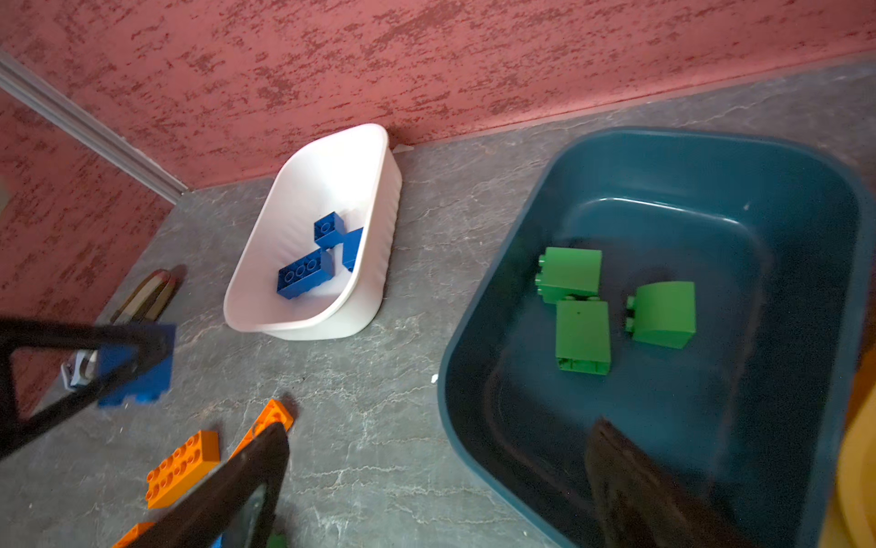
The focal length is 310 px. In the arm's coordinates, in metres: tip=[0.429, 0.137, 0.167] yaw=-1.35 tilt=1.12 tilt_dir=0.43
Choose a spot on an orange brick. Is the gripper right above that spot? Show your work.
Orange brick: at (184, 469)
Where the gripper would land: (501, 466)
Gap right in the image: about -0.306 m
Gap up in the image: about 0.009 m
Image right, in the arm's axes = (cos(yaw), sin(yaw)) = (cos(-1.35), sin(-1.35)) = (0.219, -0.976)
Image up, in the arm's axes = (-sin(yaw), cos(yaw)) = (0.976, 0.219)
Move = gap right * image right + gap up * image up = -0.306 * (0.219, -0.976) + 0.009 * (0.976, 0.219) = (-0.058, 0.301) m
New position = tip + move = (0.429, 0.137) + (-0.058, 0.301) = (0.371, 0.438) m
Length of the move = sqrt((-0.058)^2 + 0.301^2) = 0.307 m
Lined up (within 0.02 m)? 0.307 >= 0.02, so no
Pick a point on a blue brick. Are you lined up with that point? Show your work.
Blue brick: at (311, 271)
Where the gripper would land: (501, 466)
Gap right in the image: about -0.194 m
Gap up in the image: about 0.186 m
Image right, in the arm's axes = (cos(yaw), sin(yaw)) = (cos(-1.35), sin(-1.35)) = (0.219, -0.976)
Image up, in the arm's axes = (-sin(yaw), cos(yaw)) = (0.976, 0.219)
Move = gap right * image right + gap up * image up = -0.194 * (0.219, -0.976) + 0.186 * (0.976, 0.219) = (0.139, 0.230) m
New position = tip + move = (0.429, 0.137) + (0.139, 0.230) = (0.568, 0.367) m
Length of the move = sqrt(0.139^2 + 0.230^2) = 0.269 m
Lined up (within 0.02 m)? 0.269 >= 0.02, so no
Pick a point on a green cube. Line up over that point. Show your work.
Green cube: at (582, 316)
Where the gripper would land: (501, 466)
Gap right in the image: about 0.063 m
Gap up in the image: about 0.080 m
Image right, in the arm's axes = (cos(yaw), sin(yaw)) = (cos(-1.35), sin(-1.35)) = (0.219, -0.976)
Image up, in the arm's axes = (-sin(yaw), cos(yaw)) = (0.976, 0.219)
Move = gap right * image right + gap up * image up = 0.063 * (0.219, -0.976) + 0.080 * (0.976, 0.219) = (0.092, -0.044) m
New position = tip + move = (0.429, 0.137) + (0.092, -0.044) = (0.521, 0.093) m
Length of the move = sqrt(0.092^2 + (-0.044)^2) = 0.102 m
Already lined up (within 0.02 m)? 0.102 >= 0.02, so no
